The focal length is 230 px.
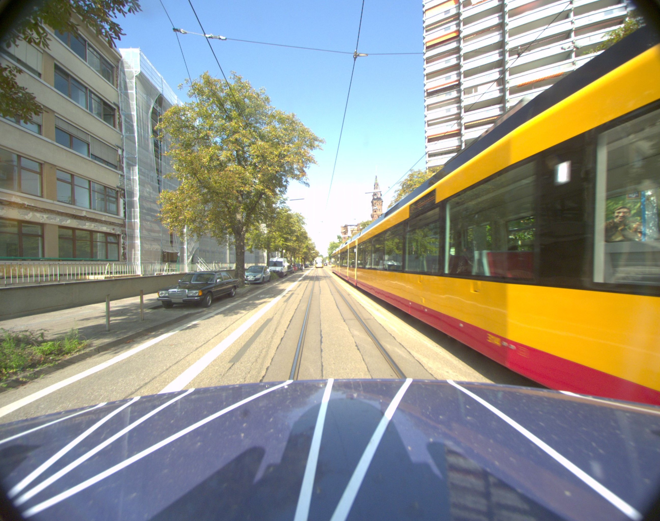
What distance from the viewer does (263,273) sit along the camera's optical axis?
777 inches

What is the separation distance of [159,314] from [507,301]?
34.7 ft

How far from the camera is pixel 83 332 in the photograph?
6.19 metres

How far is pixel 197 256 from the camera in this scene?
101 ft

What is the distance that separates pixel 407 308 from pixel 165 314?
8.64 meters

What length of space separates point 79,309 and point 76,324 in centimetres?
297

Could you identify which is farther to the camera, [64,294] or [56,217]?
[56,217]

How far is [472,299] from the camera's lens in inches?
121

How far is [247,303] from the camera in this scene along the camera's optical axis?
34.4 feet

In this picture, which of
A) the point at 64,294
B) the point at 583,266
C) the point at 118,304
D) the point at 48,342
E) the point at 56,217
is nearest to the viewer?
the point at 583,266

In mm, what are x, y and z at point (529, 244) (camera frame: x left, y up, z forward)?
(-4058, 387, 4747)

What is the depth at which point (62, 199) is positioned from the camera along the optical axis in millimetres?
18816

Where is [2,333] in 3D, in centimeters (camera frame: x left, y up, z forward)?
(859, -184, 605)

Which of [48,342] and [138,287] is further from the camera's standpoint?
[138,287]

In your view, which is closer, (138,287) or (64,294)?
(64,294)

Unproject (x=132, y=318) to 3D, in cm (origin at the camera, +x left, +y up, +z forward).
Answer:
(656, -184, 766)

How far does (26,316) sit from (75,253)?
14.5m

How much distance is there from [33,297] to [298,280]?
16.0 meters

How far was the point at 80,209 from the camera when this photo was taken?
17851mm

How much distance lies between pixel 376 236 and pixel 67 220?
900 inches

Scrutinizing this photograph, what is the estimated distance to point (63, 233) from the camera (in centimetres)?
1847

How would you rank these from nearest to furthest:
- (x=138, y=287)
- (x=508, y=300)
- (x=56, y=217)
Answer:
(x=508, y=300), (x=138, y=287), (x=56, y=217)

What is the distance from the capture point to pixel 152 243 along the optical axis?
922 inches
